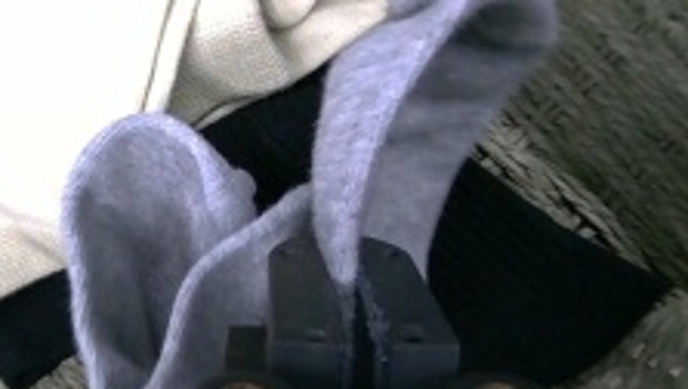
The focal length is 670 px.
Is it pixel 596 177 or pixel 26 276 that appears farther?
pixel 596 177

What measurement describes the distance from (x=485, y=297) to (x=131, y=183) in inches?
3.34

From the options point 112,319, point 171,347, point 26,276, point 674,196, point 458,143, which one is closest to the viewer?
point 171,347

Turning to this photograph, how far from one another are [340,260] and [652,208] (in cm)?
12.1

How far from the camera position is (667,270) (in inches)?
7.43

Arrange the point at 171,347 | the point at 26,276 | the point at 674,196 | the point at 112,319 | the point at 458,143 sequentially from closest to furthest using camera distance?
the point at 171,347, the point at 112,319, the point at 458,143, the point at 26,276, the point at 674,196

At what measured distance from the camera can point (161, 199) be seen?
0.13m

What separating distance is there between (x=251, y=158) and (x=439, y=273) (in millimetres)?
51

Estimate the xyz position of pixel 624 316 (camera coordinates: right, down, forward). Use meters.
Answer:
(0.063, 0.028, 0.157)

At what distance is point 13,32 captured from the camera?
158 millimetres

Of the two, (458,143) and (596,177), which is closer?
(458,143)

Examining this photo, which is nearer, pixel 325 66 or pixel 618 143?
pixel 325 66

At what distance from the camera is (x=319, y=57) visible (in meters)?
0.16

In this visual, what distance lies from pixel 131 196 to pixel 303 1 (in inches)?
2.41

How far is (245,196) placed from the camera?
115mm

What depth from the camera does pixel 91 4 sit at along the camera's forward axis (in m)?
0.15

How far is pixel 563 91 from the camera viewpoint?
0.617ft

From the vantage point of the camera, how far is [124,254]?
0.12m

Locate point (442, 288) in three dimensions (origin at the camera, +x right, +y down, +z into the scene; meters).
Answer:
(0.023, 0.022, 0.160)

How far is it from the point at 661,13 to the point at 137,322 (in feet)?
0.50

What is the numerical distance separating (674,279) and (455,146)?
88mm

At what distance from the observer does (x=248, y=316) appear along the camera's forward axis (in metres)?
0.11

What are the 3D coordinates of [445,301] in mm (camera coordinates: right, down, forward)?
(24, 25, 160)
